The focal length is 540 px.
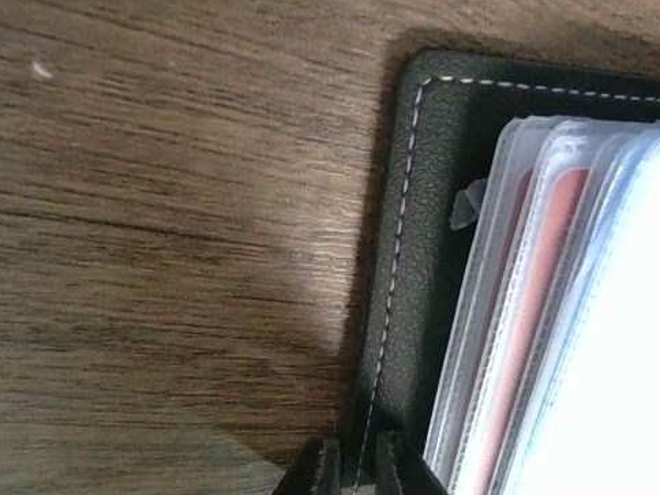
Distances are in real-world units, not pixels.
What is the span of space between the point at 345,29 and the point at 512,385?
0.183 feet

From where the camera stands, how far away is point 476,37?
0.071m

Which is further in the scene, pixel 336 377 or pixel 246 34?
pixel 336 377

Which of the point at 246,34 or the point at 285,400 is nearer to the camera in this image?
the point at 246,34

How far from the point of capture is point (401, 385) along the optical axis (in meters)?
0.087

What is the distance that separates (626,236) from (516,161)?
1.7cm

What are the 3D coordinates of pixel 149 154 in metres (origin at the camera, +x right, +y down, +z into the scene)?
(-0.021, -0.011, 0.064)

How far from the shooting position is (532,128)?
0.069 metres

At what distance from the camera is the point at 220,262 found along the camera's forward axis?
72 mm

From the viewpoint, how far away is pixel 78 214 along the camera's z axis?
0.064 metres

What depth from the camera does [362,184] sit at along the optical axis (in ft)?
0.243

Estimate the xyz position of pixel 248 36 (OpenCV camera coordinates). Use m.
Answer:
(-0.009, -0.024, 0.062)

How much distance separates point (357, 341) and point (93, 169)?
0.045 metres

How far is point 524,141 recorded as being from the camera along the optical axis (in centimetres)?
6.9

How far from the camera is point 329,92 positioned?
0.222 ft

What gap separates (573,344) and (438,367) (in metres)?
0.023

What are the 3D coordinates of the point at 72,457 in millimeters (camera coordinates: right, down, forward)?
(-37, 31, 78)

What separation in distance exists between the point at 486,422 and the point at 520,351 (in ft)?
0.047

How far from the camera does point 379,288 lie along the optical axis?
0.259 ft

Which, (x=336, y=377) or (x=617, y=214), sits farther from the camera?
(x=336, y=377)

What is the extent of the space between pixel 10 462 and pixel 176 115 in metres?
0.054
